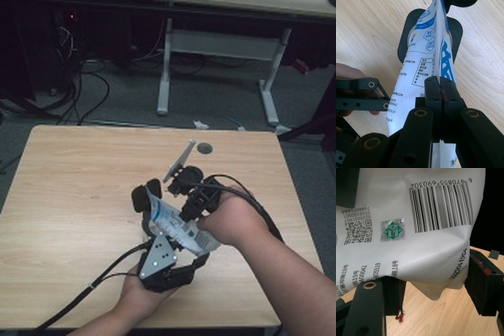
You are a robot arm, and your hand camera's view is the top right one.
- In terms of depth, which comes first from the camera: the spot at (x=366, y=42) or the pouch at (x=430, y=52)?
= pouch at (x=430, y=52)
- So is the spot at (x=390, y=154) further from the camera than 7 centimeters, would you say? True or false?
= False
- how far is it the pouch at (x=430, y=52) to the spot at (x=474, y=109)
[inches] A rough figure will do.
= 3
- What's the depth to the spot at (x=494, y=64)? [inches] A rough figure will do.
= 11
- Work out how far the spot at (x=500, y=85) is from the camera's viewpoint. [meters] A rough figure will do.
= 0.27
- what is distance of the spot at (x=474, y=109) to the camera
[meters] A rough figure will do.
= 0.07
